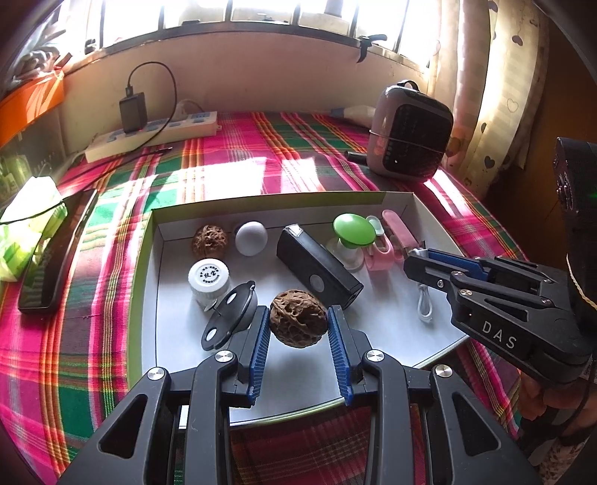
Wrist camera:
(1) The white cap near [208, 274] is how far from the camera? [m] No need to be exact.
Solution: In camera coordinates, the white cap near [208, 274] has a depth of 0.14 m.
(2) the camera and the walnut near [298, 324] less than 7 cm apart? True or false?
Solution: false
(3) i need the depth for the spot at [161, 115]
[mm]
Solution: Seen from the camera, the spot at [161, 115] lies at a depth of 352 mm.
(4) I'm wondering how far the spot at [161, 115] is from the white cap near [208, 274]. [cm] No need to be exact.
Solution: The distance separating the white cap near [208, 274] and the spot at [161, 115] is roughly 44 cm.
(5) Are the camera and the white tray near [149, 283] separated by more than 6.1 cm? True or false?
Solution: true
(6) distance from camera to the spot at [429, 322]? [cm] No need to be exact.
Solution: The z-distance from the camera to the spot at [429, 322] is 16 cm.
